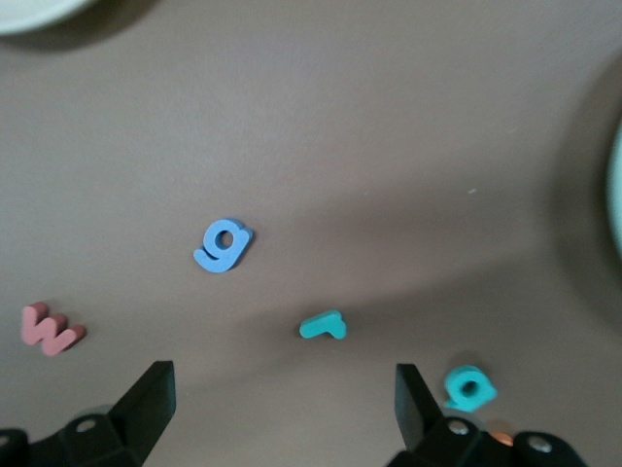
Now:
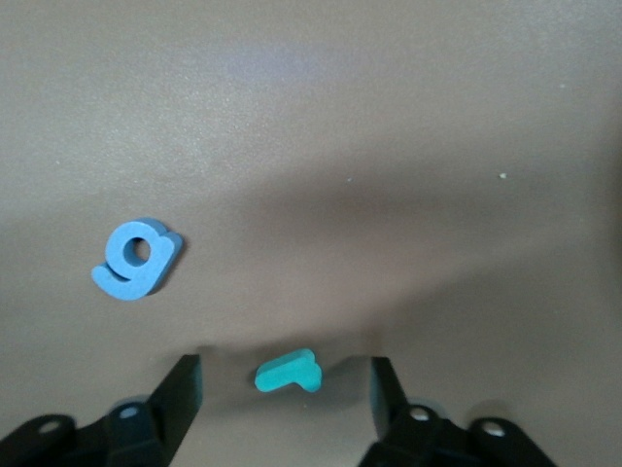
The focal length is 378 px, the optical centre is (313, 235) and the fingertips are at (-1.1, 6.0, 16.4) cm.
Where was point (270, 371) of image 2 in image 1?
[310, 323]
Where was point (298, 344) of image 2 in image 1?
[330, 306]
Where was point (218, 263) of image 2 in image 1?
[276, 248]
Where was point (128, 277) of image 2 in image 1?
[217, 257]
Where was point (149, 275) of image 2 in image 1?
[231, 256]
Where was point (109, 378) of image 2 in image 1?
[199, 329]
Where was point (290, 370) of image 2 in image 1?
[324, 323]
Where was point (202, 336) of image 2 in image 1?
[263, 299]
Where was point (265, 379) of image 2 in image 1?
[307, 329]
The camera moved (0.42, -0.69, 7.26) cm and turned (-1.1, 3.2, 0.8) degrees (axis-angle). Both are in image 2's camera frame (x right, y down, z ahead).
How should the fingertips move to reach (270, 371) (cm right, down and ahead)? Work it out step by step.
Same point in image 1: (310, 323)
Lens distortion: small
With the camera's turn undone = (310, 323) rotated by (1.1, -3.2, -0.8) degrees = (290, 316)
Shift in y = 316 - 371 = -55 px
Pixels from centre = 316 - 235 = 81 px
Depth = (focal length × move down - pixels from centre × move ahead) / shift = (378 × (-0.69) - 81 × 7.26) / (-55) = (-260.82 - 588.06) / (-55) = -848.88 / (-55) = 15.4 cm
Right of the camera = (x - centre x) × depth / focal length = (270 - 313) × 15.4 / 378 = -1.8 cm
Down from the camera = (y - centre y) × depth / focal length = (371 - 235) × 15.4 / 378 = 5.5 cm
From the fingertips = (right, down, depth) - fingertips = (-1.8, 5.5, 15.4) - (-1.1, 6.0, 16.4) = (-0.7, -0.5, -1.0) cm
Between the fingers? yes
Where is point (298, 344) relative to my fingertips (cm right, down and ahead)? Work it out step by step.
Same point in image 1: (330, 306)
Lens distortion: small
With the camera's turn undone = (330, 306) rotated by (1.1, -3.2, -0.8) degrees = (310, 298)
Shift in y = 298 - 344 = -46 px
Pixels from centre = 298 - 235 = 63 px
Depth = (focal length × move down - pixels from centre × move ahead) / shift = (378 × (-0.69) - 63 × 7.26) / (-46) = (-260.82 - 457.38) / (-46) = -718.2 / (-46) = 15.6 cm
Right of the camera = (x - centre x) × depth / focal length = (298 - 313) × 15.6 / 378 = -0.6 cm
Down from the camera = (y - centre y) × depth / focal length = (344 - 235) × 15.6 / 378 = 4.5 cm
From the fingertips = (right, down, depth) - fingertips = (-0.6, 4.5, 15.6) - (-1.1, 6.0, 16.4) = (0.5, -1.5, -0.8) cm
Between the fingers? maybe
